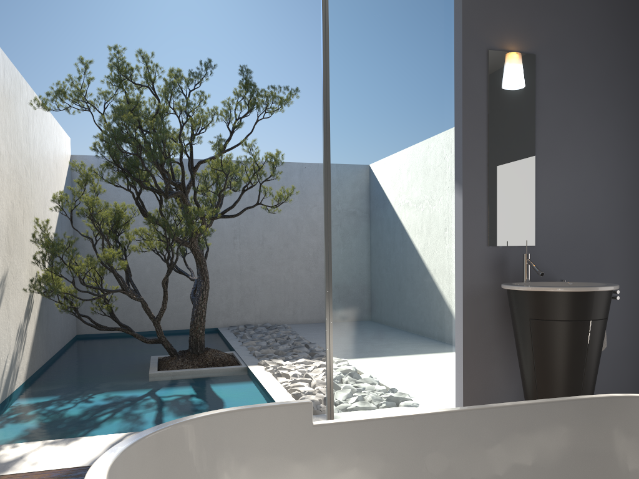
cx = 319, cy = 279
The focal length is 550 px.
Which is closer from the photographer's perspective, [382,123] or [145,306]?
[382,123]

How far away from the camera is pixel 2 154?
4.73m

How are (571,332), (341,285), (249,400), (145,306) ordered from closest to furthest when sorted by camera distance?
(571,332) < (341,285) < (249,400) < (145,306)

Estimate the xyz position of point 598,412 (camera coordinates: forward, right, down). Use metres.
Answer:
(1.99, 1.01, 0.48)

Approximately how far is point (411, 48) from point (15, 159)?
3.82m

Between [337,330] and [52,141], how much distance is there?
211 inches

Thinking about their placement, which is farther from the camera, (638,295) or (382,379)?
(638,295)

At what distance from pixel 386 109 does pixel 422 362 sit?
1660 millimetres

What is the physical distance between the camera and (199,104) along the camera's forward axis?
17.6 ft

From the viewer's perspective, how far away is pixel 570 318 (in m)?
3.05

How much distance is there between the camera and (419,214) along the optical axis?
362 cm

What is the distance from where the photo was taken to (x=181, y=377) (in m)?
5.63

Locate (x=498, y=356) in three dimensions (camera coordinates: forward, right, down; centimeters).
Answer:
(369, 120, 51)

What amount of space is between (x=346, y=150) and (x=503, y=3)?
56.6 inches

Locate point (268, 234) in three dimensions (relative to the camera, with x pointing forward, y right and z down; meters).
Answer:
(9.27, -0.86, -0.75)

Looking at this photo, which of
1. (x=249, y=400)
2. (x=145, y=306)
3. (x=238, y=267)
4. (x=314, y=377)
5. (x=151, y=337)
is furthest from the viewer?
(x=238, y=267)

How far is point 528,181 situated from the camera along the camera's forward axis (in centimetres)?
369

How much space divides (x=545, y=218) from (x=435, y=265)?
83 centimetres

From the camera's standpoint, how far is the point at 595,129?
3827mm

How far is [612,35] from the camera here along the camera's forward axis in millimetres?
3838

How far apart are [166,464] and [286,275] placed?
795 cm

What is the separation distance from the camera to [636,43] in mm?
3895

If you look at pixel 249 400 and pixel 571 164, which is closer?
pixel 571 164
